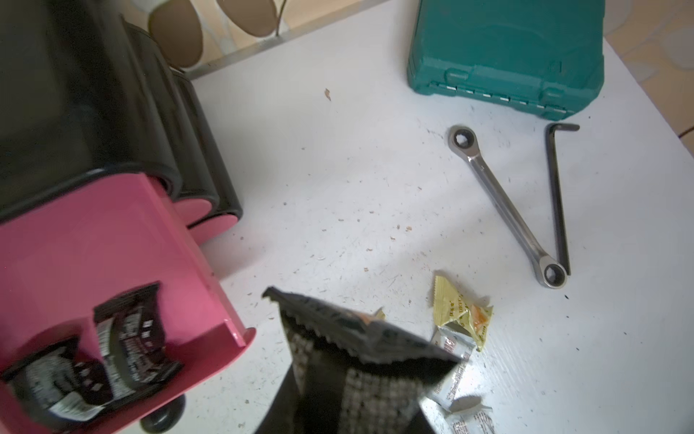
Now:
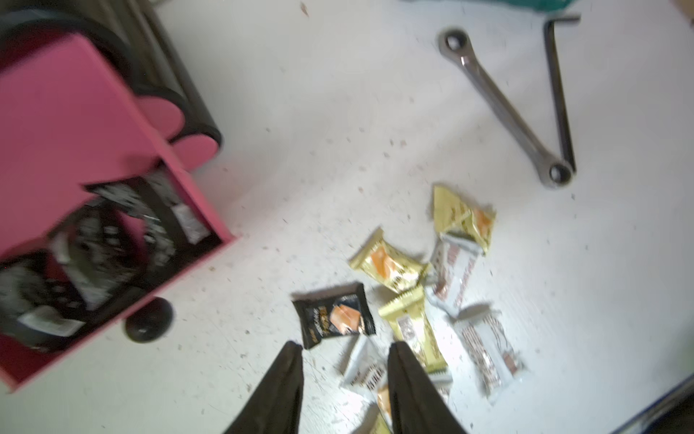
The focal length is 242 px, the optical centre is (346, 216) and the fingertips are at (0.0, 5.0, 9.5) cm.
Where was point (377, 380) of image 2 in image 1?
out of view
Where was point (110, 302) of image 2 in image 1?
[132, 395]
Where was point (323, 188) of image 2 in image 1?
[331, 265]
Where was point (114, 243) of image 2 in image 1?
[147, 336]
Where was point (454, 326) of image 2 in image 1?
[446, 418]
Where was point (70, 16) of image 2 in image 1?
[136, 163]
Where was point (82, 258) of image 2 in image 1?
[119, 354]
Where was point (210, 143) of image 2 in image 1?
[231, 219]
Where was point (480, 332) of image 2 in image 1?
[470, 428]
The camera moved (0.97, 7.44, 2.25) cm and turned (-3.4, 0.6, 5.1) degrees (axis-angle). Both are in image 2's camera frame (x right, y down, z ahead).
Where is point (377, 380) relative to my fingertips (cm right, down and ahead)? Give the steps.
Match in image 1: out of view, so can't triangulate
Depth by eye ≈ 25.1 cm
Right of the camera ≈ 3.2 cm
Down from the camera ≈ 15.9 cm
Offset = (right, down, depth) − fingertips = (3.2, 15.9, 25.1) − (0.0, 5.0, 9.5) = (3.2, 10.9, 15.6) cm
Between the fingers? no
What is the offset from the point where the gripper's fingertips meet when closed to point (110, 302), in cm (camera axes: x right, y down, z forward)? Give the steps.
Match in image 1: (132, 395)
Lens distortion: small
Corrected for the turn = (132, 395) rotated by (3.4, -0.6, -5.1) degrees = (152, 393)
Shift in y = 393 − 302 = 91 px
Pixels from centre = 393 − 216 = 177 px
Depth = (focal length × move down − pixels from centre × move ahead) ÷ shift = (242 × 7.44 − 177 × 2.25) ÷ 91 = (1800.48 − 398.25) ÷ 91 = 1402.23 ÷ 91 = 15.4 cm
Right of the camera ≈ -15.1 cm
Down from the camera ≈ 5.2 cm
Offset = (right, down, depth) − fingertips = (-15.1, 5.2, 15.4) − (0.0, 5.0, 9.5) = (-15.1, 0.2, 5.9) cm
Between the fingers? no
